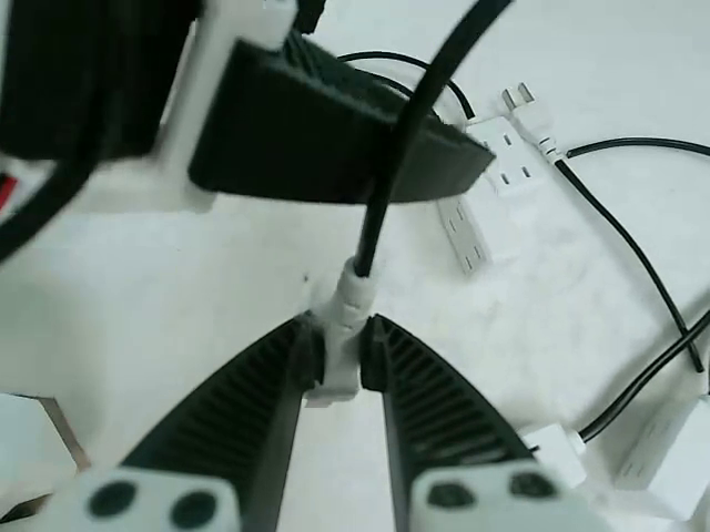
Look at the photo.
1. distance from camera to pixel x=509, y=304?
0.266 m
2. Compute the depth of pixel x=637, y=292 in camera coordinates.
0.264 m
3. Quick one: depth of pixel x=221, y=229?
0.289 m
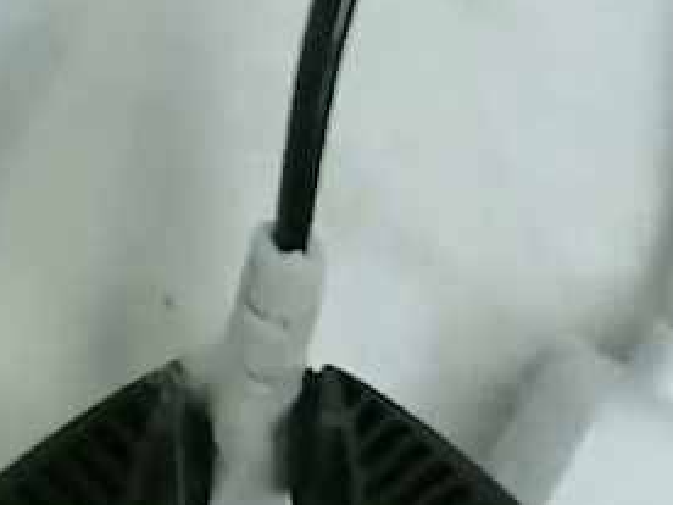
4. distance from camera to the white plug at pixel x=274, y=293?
0.115 m
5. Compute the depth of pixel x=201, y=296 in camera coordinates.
0.152 m
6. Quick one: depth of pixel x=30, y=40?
0.128 m
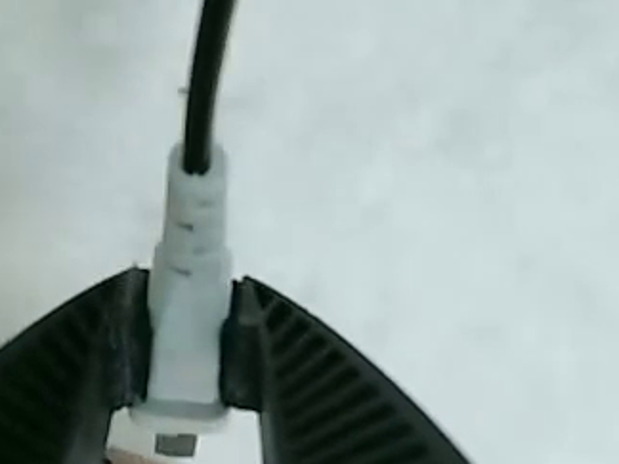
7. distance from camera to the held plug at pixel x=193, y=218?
0.122 m
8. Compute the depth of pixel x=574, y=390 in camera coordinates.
0.227 m
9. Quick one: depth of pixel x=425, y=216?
0.191 m
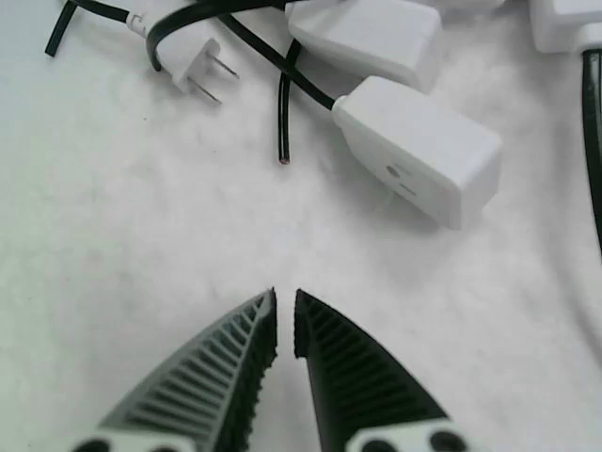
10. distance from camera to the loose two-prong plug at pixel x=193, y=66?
0.165 m
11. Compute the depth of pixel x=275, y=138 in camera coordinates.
0.152 m
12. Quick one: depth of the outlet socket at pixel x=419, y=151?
0.116 m
